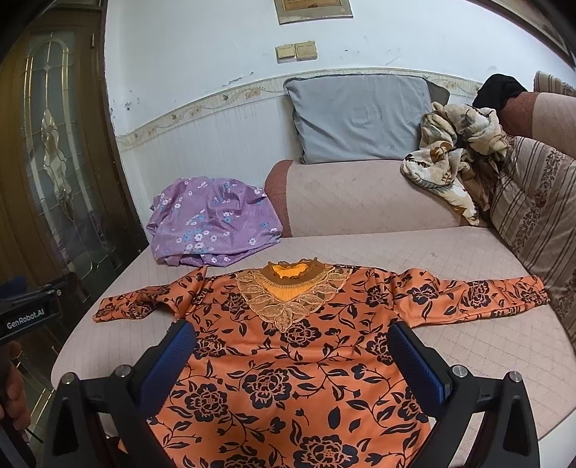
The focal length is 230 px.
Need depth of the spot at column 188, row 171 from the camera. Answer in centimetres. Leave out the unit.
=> 112.3
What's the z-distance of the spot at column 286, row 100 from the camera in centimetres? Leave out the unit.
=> 89.9
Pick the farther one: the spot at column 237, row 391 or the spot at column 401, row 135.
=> spot at column 401, row 135
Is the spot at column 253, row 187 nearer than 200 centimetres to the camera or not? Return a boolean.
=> True
